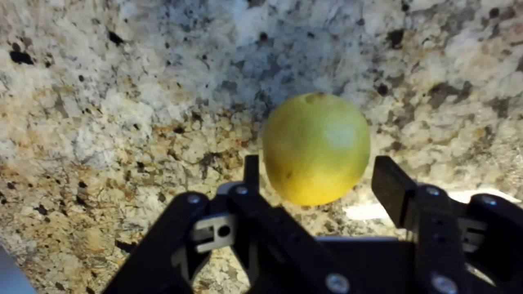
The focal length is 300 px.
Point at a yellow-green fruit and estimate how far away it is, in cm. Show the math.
Location: (316, 149)
Endpoints: (311, 92), (322, 204)
Size in the image = sqrt((322 - 311)^2 + (204 - 92)^2) = 113 px
True size ≈ 5.6 cm
Depth = focal length * true size / size in the image = 300 * 5.6 / 113 = 14.9 cm
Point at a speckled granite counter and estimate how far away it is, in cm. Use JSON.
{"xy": [122, 135], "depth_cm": 22.0}
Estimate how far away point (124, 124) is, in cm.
21.6
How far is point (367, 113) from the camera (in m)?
0.181
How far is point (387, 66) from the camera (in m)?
0.169
